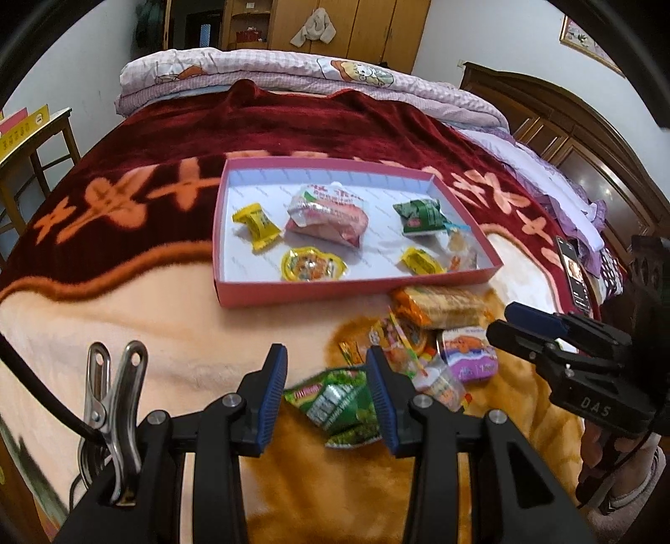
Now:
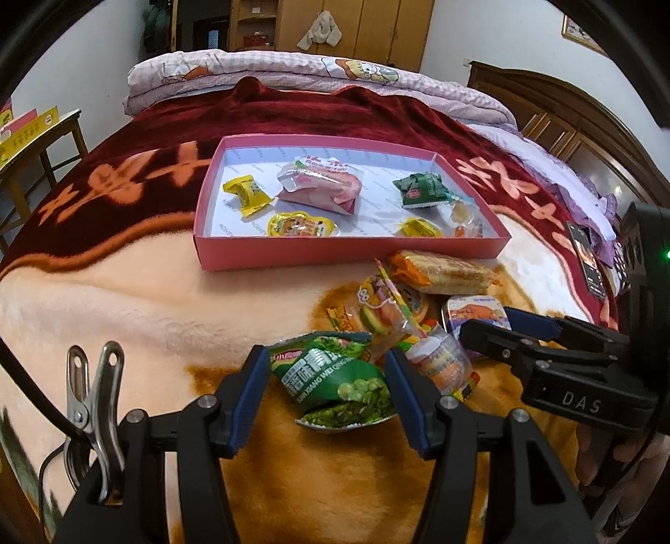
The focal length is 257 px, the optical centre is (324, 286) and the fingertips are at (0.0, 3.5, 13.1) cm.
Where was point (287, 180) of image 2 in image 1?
[296, 214]
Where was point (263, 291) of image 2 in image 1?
[281, 327]
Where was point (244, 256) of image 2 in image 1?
[263, 298]
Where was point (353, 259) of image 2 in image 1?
[361, 295]
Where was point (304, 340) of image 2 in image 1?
[321, 376]
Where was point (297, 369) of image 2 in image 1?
[319, 404]
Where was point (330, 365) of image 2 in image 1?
[345, 396]
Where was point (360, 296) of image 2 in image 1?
[372, 337]
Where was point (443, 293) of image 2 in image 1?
[440, 327]
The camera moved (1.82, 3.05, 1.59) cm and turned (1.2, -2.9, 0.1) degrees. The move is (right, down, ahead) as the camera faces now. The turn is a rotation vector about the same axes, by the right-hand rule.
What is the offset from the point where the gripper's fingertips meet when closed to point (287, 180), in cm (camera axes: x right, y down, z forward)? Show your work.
In image 1: (296, 214)
Lens distortion: too large to triangulate
Estimated depth ≈ 19.2 cm
Right of the camera ≈ -3.0 cm
Down from the camera ≈ -8.5 cm
From the fingertips = (right, down, depth) - fingertips = (-3.0, -8.5, 19.2) - (0.0, 3.5, 13.1) = (-3.0, -12.0, 6.1) cm
Between the fingers? no
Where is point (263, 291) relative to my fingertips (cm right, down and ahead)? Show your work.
In image 1: (281, 327)
Lens distortion: small
Without the rotation = (281, 327) rotated by (-1.2, 2.9, -0.1) degrees = (294, 332)
Disparity in y = 332 - 291 = 41 px
Pixels from centre = 332 - 286 = 46 px
Depth = (focal length * move down - pixels from centre * move ahead) / disparity = (257 * 3.05 - 46 * 1.59) / 41 = (783.85 - 73.14) / 41 = 710.71 / 41 = 17.3 cm
Right of the camera = (x - centre x) * depth / focal length = (263 - 324) * 17.3 / 257 = -4.1 cm
Down from the camera = (y - centre y) * depth / focal length = (291 - 286) * 17.3 / 257 = 0.3 cm
From the fingertips = (right, down, depth) - fingertips = (-4.1, 0.3, 17.3) - (0.0, 3.5, 13.1) = (-4.1, -3.2, 4.2) cm
Between the fingers? no
